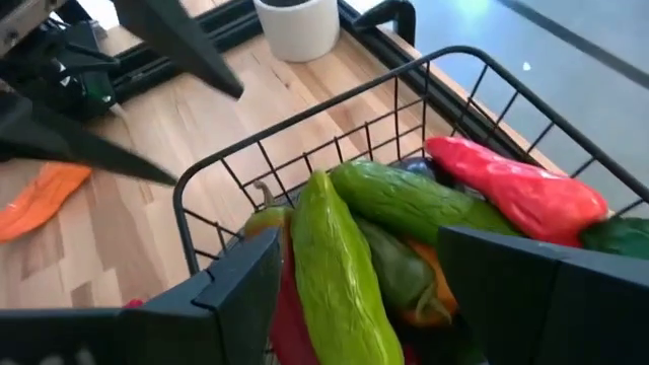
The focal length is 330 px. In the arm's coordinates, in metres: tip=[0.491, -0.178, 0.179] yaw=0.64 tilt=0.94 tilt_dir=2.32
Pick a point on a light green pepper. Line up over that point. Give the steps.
Light green pepper: at (340, 274)
Going straight down, the gripper lands at: (372, 295)
Error right in the picture ≈ -0.016 m
Error up in the picture ≈ 0.010 m
Picture right, in the arm's axes = (cos(yaw), sin(yaw)) = (cos(0.64), sin(0.64)) = (0.802, 0.597)
Picture up, in the arm's axes = (-sin(yaw), cos(yaw)) = (-0.597, 0.802)
Move = error right × picture right + error up × picture up = -0.016 × (0.802, 0.597) + 0.010 × (-0.597, 0.802) = (-0.019, -0.002) m
New position = tip + move = (0.491, -0.178) + (-0.019, -0.002) = (0.472, -0.180) m
Distance to move = √((-0.019)² + (-0.002)²) = 0.019 m
Lined up already (within 0.02 m)? 0.019 < 0.02, so yes
